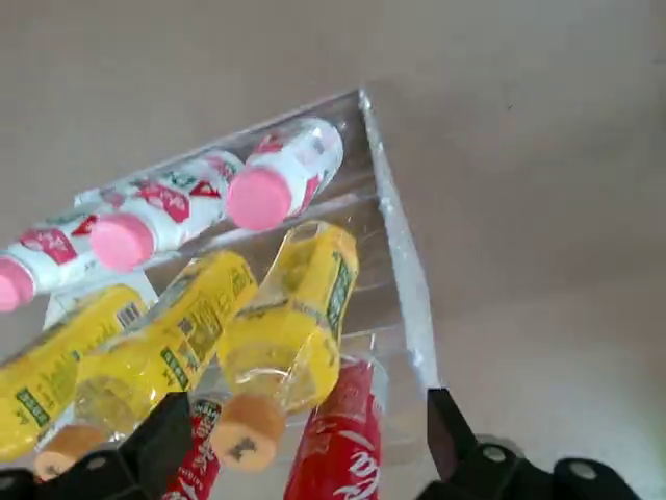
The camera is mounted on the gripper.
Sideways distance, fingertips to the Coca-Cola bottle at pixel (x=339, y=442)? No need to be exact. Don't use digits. right one centimetre
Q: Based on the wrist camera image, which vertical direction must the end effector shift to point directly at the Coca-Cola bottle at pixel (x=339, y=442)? down
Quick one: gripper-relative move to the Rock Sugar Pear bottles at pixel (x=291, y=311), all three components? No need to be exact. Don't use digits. left one centimetre; up two centimetres; forward six centimetres
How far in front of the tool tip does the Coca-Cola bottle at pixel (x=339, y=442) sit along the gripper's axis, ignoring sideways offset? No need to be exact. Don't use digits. six centimetres
